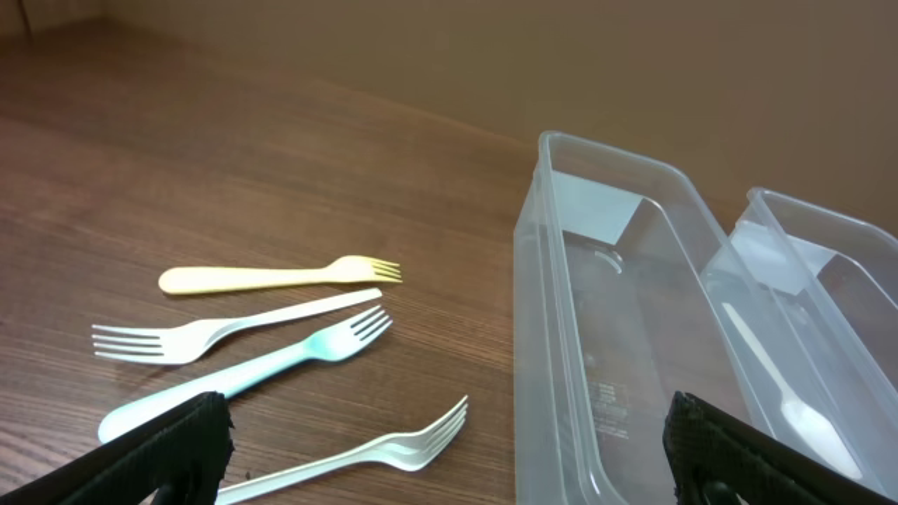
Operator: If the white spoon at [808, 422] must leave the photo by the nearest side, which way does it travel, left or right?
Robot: right
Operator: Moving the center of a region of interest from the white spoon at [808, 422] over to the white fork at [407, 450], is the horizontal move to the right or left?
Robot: left
